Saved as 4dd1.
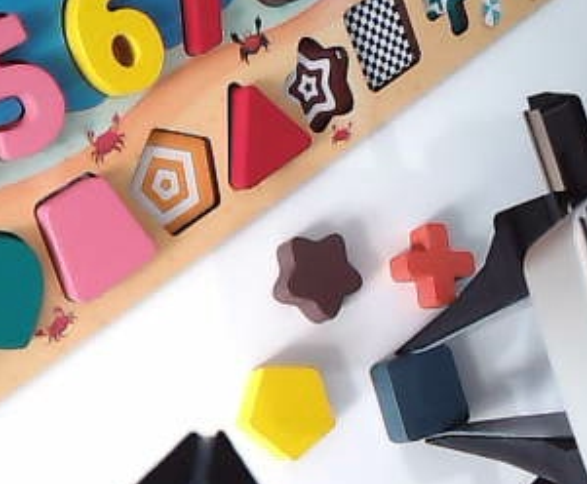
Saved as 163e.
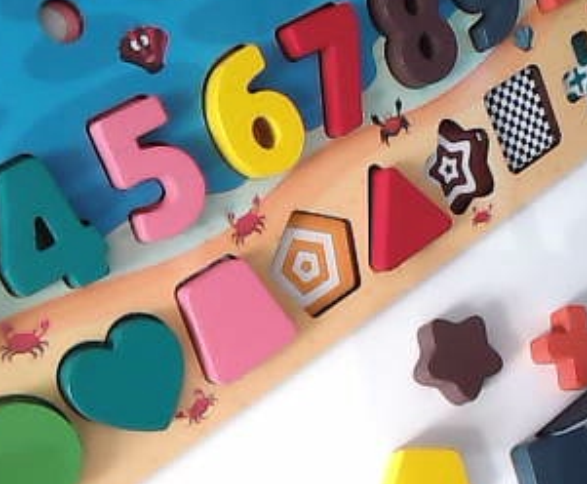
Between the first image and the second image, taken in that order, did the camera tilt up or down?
Up
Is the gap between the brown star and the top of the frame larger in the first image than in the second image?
No
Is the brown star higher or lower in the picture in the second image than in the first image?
Lower
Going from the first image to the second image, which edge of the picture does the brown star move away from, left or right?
Left
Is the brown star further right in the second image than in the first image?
Yes
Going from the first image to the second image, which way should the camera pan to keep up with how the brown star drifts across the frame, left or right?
Right
